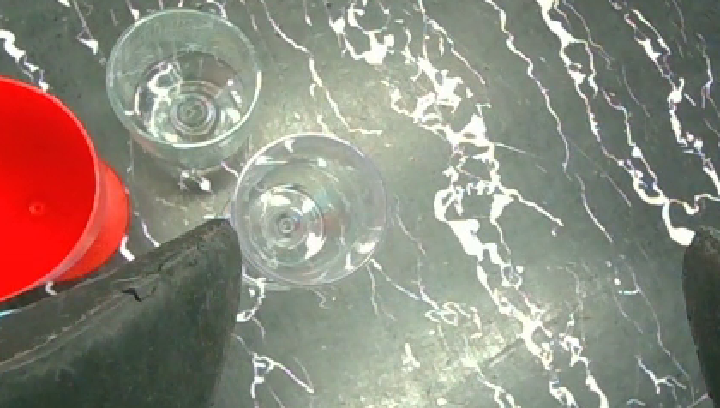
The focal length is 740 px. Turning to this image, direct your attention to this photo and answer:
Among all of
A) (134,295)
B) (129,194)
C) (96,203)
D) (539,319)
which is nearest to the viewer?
(134,295)

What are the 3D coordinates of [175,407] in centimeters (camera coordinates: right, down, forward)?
(-2.8, 3.2, 12.5)

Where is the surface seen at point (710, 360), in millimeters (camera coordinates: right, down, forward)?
(64, 29, 128)

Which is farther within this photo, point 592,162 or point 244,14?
point 592,162

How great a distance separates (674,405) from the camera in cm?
50.0

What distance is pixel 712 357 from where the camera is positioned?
0.127 metres

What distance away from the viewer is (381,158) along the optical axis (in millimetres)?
480

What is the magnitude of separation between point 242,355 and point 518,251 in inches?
7.29

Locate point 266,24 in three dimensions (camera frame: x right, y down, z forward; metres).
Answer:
(-0.057, -0.114, 0.475)

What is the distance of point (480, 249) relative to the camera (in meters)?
0.486

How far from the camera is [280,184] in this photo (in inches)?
18.42

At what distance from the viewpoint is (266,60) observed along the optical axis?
1.552 ft

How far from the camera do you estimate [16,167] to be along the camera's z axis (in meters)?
0.369

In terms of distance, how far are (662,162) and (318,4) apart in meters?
0.268

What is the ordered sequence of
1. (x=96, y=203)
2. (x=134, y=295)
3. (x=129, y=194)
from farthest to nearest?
(x=129, y=194) → (x=96, y=203) → (x=134, y=295)

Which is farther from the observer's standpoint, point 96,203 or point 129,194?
point 129,194

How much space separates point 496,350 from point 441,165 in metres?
0.126

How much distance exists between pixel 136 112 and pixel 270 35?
12.6cm

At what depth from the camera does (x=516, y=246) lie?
0.490 m

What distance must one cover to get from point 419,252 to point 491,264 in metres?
0.049

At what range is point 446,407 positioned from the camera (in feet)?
1.555

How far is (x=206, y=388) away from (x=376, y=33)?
0.377 metres
